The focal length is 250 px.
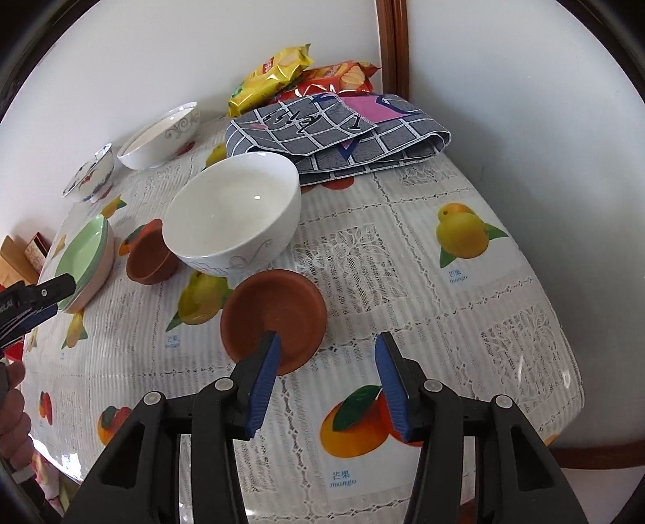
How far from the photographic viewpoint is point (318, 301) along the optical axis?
154mm

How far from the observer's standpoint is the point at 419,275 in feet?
0.618

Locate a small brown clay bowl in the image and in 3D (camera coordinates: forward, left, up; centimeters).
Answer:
[151, 253], at (22.1, 19.2, 2.3)

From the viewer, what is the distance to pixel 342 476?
0.121 meters

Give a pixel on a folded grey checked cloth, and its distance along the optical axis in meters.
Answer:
[342,137], 0.255 meters

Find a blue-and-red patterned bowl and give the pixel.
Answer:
[90,173]

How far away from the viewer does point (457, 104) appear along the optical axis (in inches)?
13.04

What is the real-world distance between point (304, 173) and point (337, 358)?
0.184 m

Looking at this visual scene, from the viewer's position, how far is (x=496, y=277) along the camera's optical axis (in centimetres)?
17.7

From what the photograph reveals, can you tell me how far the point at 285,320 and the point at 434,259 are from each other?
0.424ft

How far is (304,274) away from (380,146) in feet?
0.547

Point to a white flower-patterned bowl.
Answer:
(234, 217)

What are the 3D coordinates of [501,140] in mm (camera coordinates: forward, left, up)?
(274, -271, 209)

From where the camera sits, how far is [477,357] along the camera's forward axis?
149 mm

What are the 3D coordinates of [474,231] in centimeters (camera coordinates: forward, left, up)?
(20.1, -13.7, 4.0)

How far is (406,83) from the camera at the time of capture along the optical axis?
440mm

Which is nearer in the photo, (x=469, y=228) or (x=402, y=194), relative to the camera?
(x=469, y=228)

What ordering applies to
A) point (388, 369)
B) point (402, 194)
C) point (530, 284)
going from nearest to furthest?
point (388, 369) < point (530, 284) < point (402, 194)

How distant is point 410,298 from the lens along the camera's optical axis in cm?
17.9

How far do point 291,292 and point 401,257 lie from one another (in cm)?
9.5

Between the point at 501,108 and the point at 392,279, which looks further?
the point at 501,108
